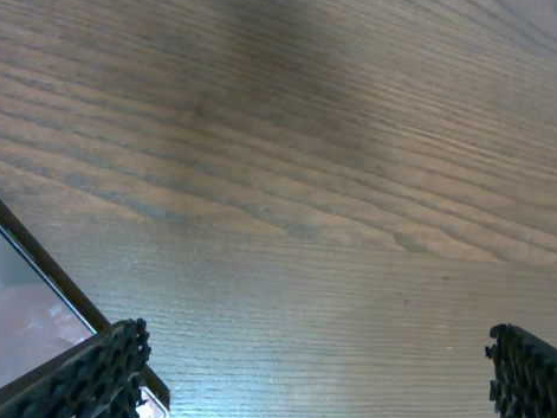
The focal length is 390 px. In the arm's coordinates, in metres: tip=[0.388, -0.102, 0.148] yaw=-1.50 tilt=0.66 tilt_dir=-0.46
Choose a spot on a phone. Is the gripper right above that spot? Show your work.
Phone: at (17, 322)
Spot straight below the gripper: (235, 287)
Gap right in the picture ≈ -0.109 m
Gap up in the picture ≈ -0.014 m
Picture right, in the arm's axes = (cos(yaw), sin(yaw)) = (cos(-1.50), sin(-1.50)) = (0.071, -0.997)
Picture up, in the arm's axes = (-sin(yaw), cos(yaw)) = (0.997, 0.071)
Move = gap right × picture right + gap up × picture up = -0.109 × (0.071, -0.997) + (-0.014) × (0.997, 0.071) = (-0.022, 0.108) m
Goal = tip + move = (0.388, -0.102) + (-0.022, 0.108) = (0.366, 0.006) m
Length of the move = √((-0.022)² + 0.108²) = 0.110 m
Lined up (within 0.02 m)? 0.110 ≥ 0.02, so no
